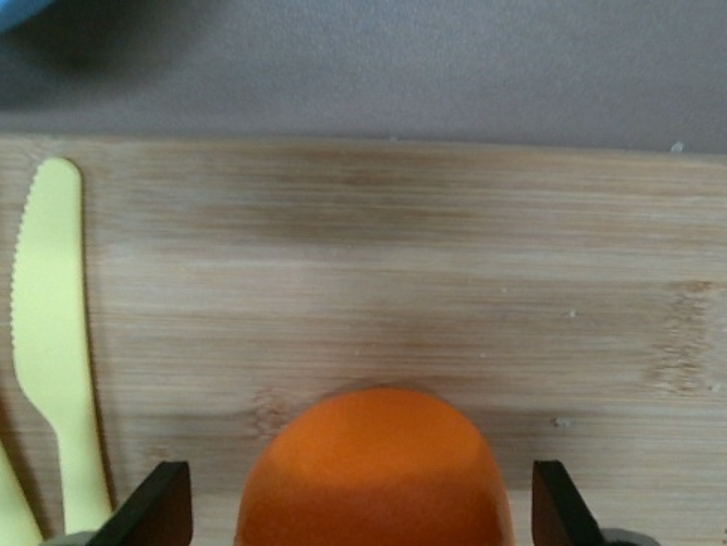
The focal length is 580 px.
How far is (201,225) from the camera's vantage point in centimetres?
16.2

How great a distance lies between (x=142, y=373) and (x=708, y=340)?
169 millimetres

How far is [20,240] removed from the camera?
164 mm

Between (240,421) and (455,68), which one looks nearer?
(455,68)

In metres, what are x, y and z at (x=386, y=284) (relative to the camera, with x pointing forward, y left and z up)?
(0.165, -0.007, -0.003)

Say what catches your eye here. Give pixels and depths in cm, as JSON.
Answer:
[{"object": "round glossy orange", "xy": [373, 503], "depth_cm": 13.2}]

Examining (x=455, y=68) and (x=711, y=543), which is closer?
(x=455, y=68)

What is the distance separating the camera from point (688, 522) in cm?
18.6

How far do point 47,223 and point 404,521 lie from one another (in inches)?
4.79

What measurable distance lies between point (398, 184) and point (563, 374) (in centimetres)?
7.6

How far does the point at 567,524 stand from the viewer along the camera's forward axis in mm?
116

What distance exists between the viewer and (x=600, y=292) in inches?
6.43

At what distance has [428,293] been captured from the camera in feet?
0.543

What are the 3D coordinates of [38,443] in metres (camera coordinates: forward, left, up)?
(0.184, 0.099, -0.052)

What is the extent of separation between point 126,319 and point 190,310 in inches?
0.75

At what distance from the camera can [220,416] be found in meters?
0.181

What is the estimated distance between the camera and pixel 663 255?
159 millimetres
